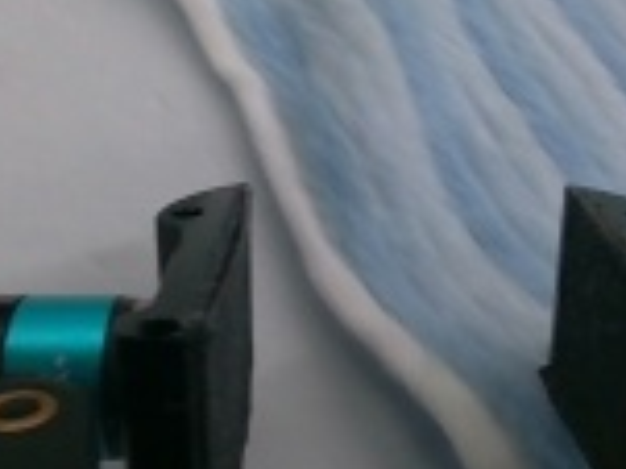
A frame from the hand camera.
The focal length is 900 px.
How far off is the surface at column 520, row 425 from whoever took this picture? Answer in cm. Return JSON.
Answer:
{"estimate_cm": 10.1}
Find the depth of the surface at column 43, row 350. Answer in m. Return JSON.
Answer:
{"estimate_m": 0.077}
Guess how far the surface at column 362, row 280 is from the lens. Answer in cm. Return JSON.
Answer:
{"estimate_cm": 12.2}
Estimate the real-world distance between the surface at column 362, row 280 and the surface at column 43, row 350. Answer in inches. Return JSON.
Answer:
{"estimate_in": 2.1}
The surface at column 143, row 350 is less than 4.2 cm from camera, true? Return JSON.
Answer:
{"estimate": false}
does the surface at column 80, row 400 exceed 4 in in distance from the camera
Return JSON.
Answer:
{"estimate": false}
